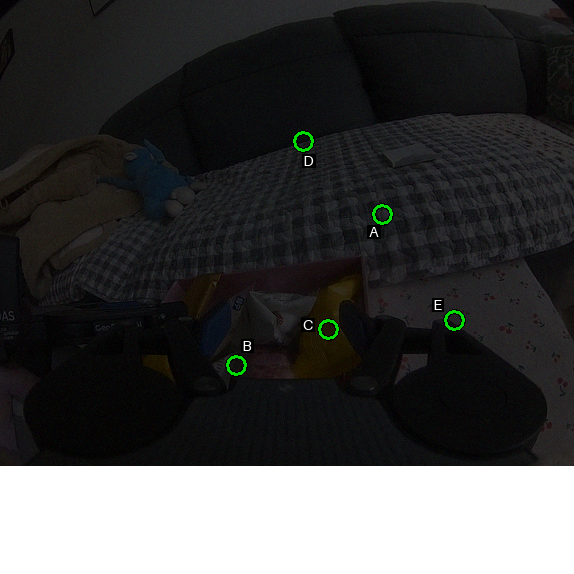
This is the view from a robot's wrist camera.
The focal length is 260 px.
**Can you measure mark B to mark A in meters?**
Roughly 0.23 m.

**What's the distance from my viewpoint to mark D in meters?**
Maybe 0.71 m.

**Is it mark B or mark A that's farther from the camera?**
Mark A, I'd say.

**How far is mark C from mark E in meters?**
I get 0.14 m.

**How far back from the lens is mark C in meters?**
Roughly 0.20 m.

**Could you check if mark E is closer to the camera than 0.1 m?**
no

